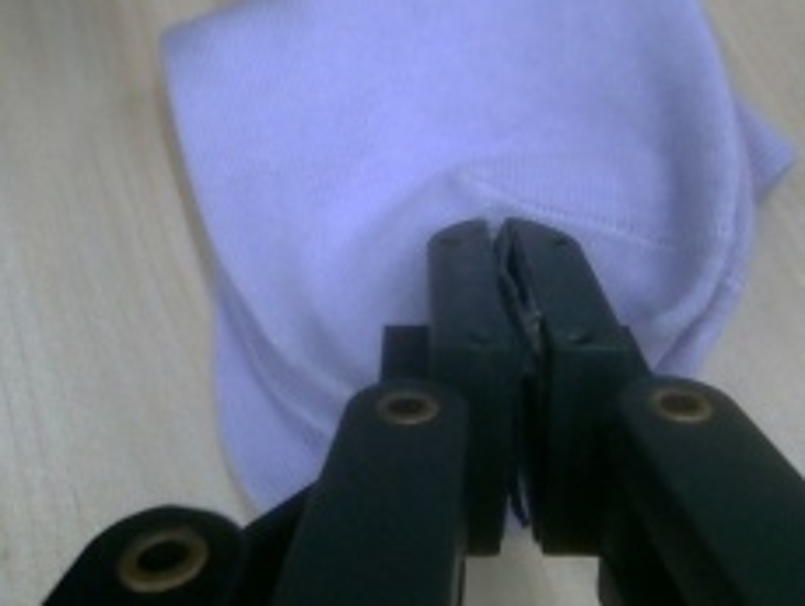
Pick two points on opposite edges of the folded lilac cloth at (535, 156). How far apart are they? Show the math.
Real size ≈ 7.5 cm
Opposite edges: (213, 259), (733, 94)
Size in pixels = √((733 − 213)² + (259 − 94)²) = 546 px
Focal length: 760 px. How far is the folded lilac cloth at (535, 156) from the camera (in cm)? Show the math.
Distance = focal length × real size ÷ size in pixels = 760 × 7.5 ÷ 546 = 10.4 cm
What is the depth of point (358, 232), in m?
0.11
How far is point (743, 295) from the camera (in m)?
0.13
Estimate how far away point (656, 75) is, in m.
0.10
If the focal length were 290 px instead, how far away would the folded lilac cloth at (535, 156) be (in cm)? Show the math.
Distance = focal length × real size ÷ size in pixels = 290 × 7.5 ÷ 546 = 4.0 cm
